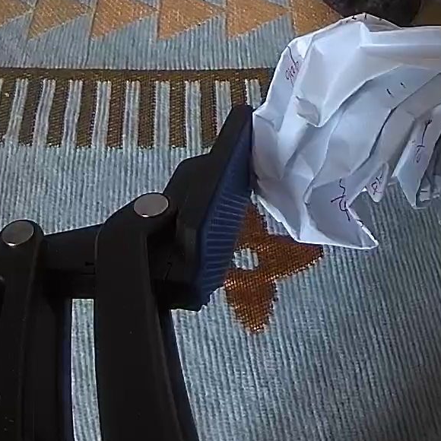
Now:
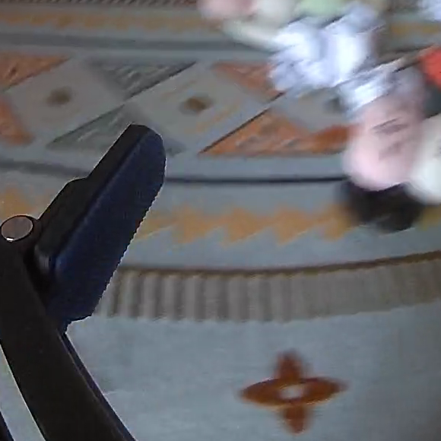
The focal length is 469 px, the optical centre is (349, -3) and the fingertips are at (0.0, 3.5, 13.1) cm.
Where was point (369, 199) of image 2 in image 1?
out of view
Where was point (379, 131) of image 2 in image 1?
out of view
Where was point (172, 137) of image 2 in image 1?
out of view
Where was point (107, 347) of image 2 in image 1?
out of view
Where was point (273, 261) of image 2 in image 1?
[222, 60]
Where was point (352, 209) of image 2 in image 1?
[327, 0]
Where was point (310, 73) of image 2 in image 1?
out of view
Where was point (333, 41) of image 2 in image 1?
out of view
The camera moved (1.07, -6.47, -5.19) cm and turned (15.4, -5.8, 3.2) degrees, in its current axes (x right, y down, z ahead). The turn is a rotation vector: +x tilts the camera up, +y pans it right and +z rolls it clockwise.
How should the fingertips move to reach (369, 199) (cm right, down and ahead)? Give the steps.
Match in image 1: out of view, so can't triangulate
Depth ~ 23.1 cm
Right of the camera ~ 1.1 cm
Down from the camera ~ 10.7 cm
Offset = (right, down, depth) - fingertips = (1.1, 10.7, 23.1) - (0.0, 3.5, 13.1) = (1.1, 7.2, 10.0) cm
Between the fingers? no
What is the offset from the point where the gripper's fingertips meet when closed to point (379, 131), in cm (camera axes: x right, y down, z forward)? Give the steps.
Match in image 1: out of view, so can't triangulate
Depth ~ 23.9 cm
Right of the camera ~ 1.6 cm
Down from the camera ~ 7.1 cm
Offset = (right, down, depth) - fingertips = (1.6, 7.1, 23.9) - (0.0, 3.5, 13.1) = (1.6, 3.6, 10.8) cm
Between the fingers? no
